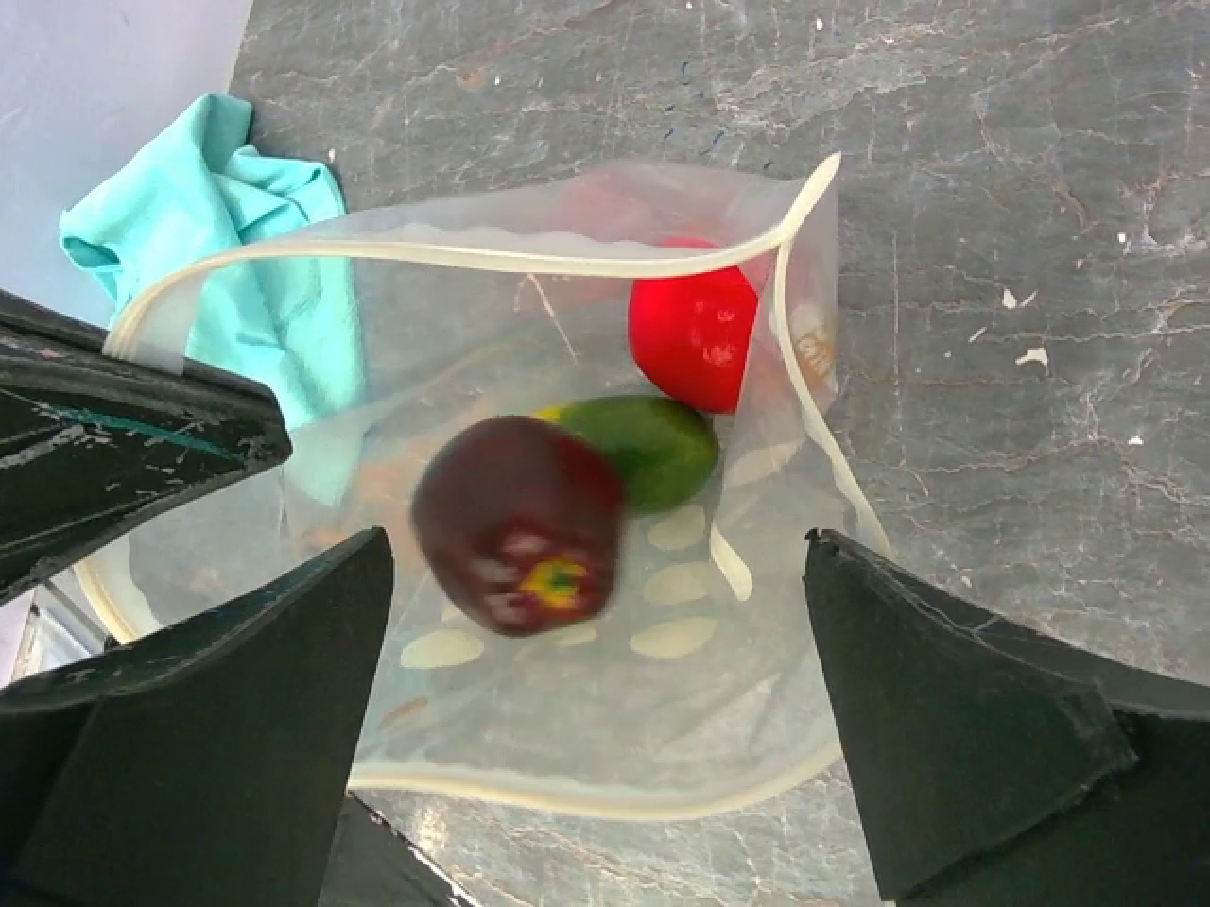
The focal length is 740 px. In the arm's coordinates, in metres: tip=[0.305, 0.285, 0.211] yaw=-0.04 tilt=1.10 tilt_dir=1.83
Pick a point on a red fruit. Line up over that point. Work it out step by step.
Red fruit: pixel (691, 322)
Going straight down, the gripper lands at: (827, 543)
Error right in the image ≈ -0.023 m
Error up in the image ≈ 0.078 m
Image right, in the arm's axes = (cos(yaw), sin(yaw)) = (cos(-0.04), sin(-0.04)) = (0.999, -0.040)
Image up, in the arm's axes = (-sin(yaw), cos(yaw)) = (0.040, 0.999)
Move = error right · image right + error up · image up = -0.023 · (0.999, -0.040) + 0.078 · (0.040, 0.999) = (-0.020, 0.079) m
Target = tip + move = (0.305, 0.285) + (-0.020, 0.079) = (0.285, 0.364) m
Length of the move = √((-0.020)² + 0.079²) = 0.081 m
Lined up already (within 0.02 m)? 0.081 ≥ 0.02, so no
